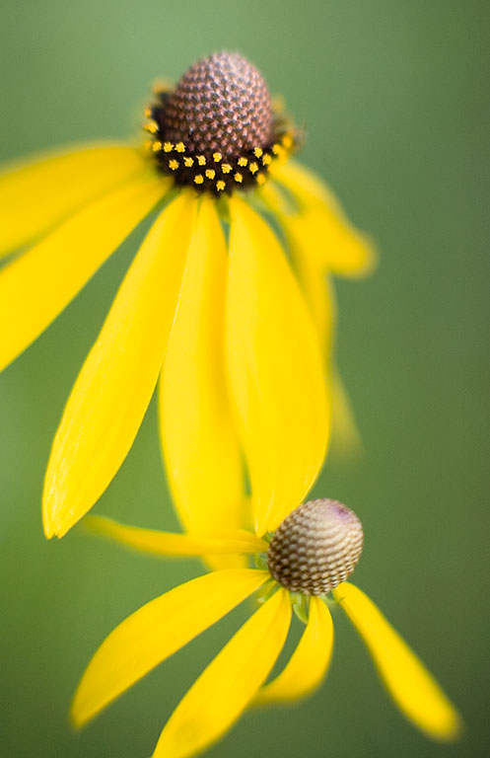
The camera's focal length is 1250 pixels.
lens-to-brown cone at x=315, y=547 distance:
12.9cm
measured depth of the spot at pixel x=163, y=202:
15.5cm
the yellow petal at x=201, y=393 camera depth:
14.2cm
